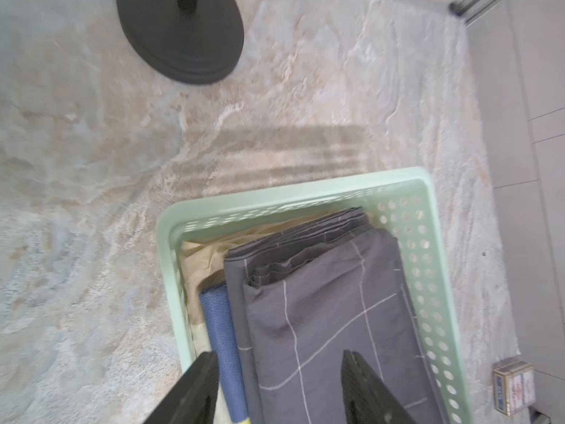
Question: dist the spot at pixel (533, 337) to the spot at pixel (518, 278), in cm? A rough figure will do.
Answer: 10 centimeters

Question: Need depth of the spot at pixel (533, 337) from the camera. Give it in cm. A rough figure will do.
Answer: 44 centimeters

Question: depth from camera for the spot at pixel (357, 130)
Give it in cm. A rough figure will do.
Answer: 31 centimeters

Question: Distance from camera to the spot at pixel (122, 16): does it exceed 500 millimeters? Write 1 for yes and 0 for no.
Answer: 0

